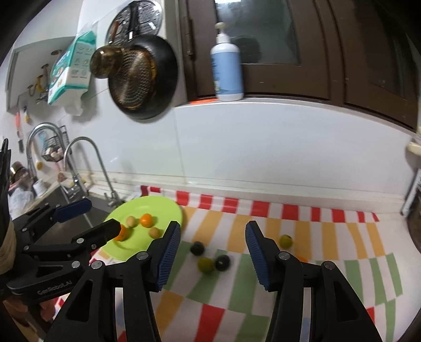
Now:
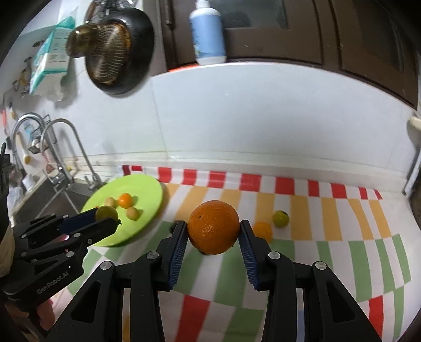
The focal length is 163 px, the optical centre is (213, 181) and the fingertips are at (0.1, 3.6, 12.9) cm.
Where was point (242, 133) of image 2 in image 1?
[255, 165]
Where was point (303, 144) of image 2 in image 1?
[308, 175]
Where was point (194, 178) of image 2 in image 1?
[209, 203]
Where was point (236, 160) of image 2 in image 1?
[249, 189]
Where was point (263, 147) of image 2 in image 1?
[274, 177]
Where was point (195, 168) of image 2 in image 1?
[211, 194]
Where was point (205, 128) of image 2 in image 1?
[222, 159]
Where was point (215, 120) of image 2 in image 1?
[232, 153]
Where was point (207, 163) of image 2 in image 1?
[222, 190]
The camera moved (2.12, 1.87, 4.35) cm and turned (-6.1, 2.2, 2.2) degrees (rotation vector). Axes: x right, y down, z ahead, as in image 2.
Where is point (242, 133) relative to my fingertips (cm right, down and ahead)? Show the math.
Match in image 1: (255, 165)
Lens distortion: too large to triangulate
Estimated depth ~ 31.4 cm
Right of the camera ~ 5.9 cm
Down from the camera ~ -9.6 cm
Offset = (right, down, depth) - fingertips = (5.9, -9.6, 31.4) - (0.1, 3.6, 12.9) = (5.8, -13.2, 18.5) cm
Between the fingers? no
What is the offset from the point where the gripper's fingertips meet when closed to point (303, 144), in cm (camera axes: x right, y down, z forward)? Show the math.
Match in image 1: (308, 175)
Lens distortion: too large to triangulate
Estimated depth ~ 29.0 cm
Right of the camera ~ 18.5 cm
Down from the camera ~ -7.4 cm
Offset = (right, down, depth) - fingertips = (18.5, -7.4, 29.0) - (0.1, 3.6, 12.9) = (18.4, -11.0, 16.1) cm
Between the fingers? no
